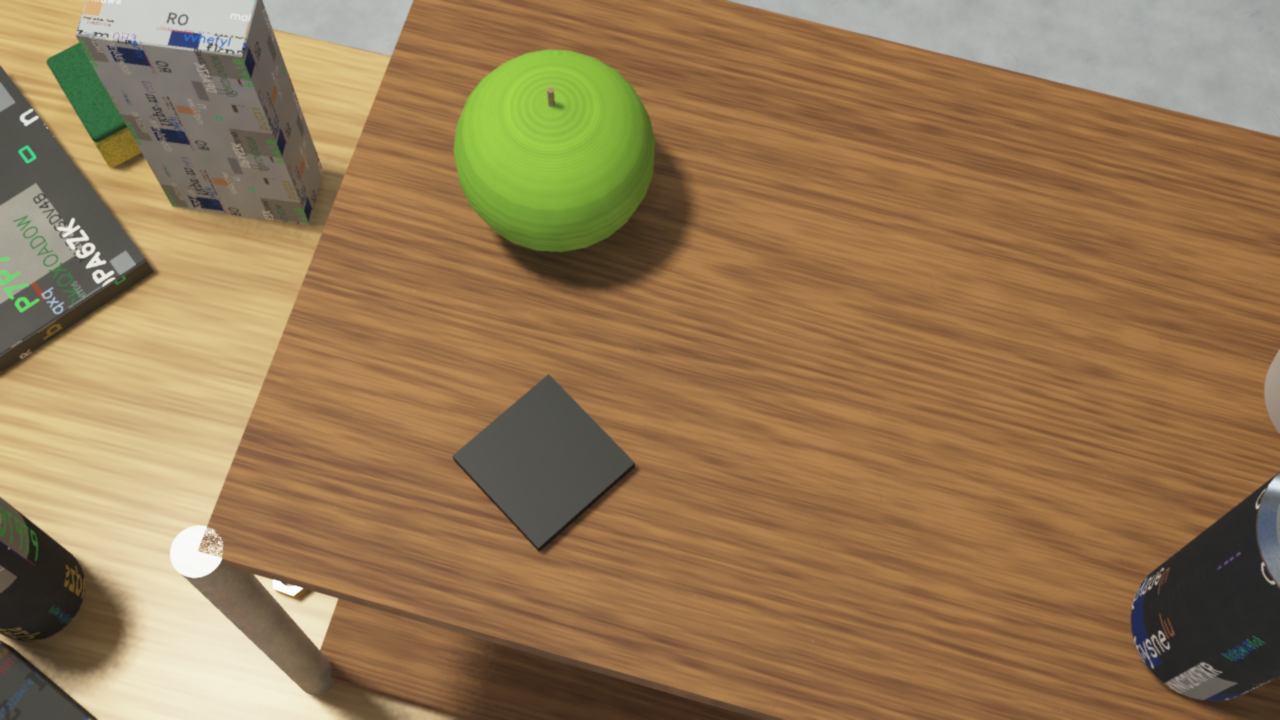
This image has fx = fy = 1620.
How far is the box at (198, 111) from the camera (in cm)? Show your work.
Physical span ≈ 9.1 cm
Edge pixels: (132, 135), (290, 79)
Span in the image = √((290 − 132)² + (135 − 79)²) = 168 px
Distance = focal length × physical span / span in the image = 1620 × 9.1 / 168 = 87.8 cm
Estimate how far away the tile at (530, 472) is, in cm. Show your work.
Physical span ≈ 4.8 cm
Edge pixels: (495, 504), (591, 419)
Span in the image = √((591 − 495)² + (504 − 419)²) = 128 px
Distance = focal length × physical span / span in the image = 1620 × 4.8 / 128 = 60.8 cm
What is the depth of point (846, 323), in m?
0.638
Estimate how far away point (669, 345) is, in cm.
63.3
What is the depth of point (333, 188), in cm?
94.3
